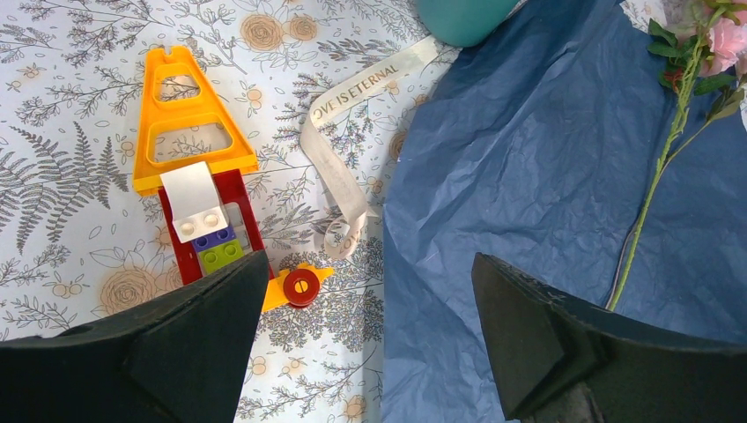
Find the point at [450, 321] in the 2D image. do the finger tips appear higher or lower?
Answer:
higher
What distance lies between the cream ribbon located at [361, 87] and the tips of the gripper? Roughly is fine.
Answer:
28 centimeters
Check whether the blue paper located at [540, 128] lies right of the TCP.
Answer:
yes
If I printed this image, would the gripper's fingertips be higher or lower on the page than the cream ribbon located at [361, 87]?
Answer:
lower
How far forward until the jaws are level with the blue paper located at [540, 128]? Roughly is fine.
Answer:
25 centimeters
